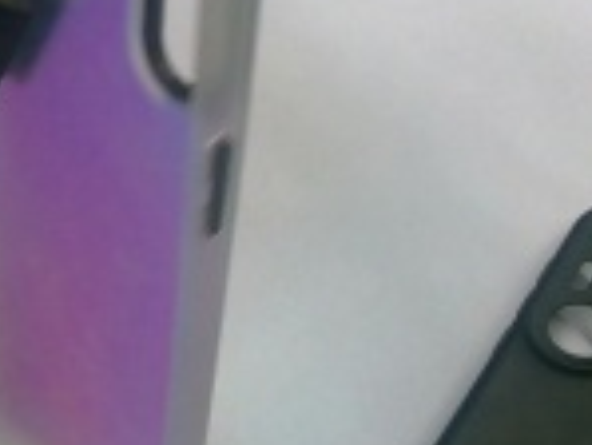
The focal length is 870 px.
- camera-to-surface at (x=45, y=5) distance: 14.0 centimetres.
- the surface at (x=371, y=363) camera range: 26.6 centimetres.
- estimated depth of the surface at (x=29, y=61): 14.6 centimetres.
